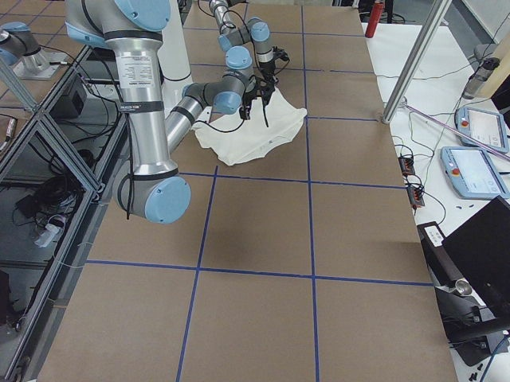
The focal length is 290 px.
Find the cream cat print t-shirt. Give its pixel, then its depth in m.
(231, 140), 1.347 m
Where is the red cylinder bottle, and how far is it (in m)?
(371, 27), 2.056 m
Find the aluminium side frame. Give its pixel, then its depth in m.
(56, 150), 1.735 m
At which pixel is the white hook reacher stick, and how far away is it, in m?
(405, 103), 1.667 m
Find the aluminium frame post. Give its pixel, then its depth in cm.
(437, 13), 102.1 cm
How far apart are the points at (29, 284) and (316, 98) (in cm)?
194.0
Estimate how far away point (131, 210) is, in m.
0.722
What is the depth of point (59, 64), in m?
1.720
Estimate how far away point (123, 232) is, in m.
1.097
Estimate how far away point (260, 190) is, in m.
1.208
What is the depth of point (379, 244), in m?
1.070
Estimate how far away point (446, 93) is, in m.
1.733
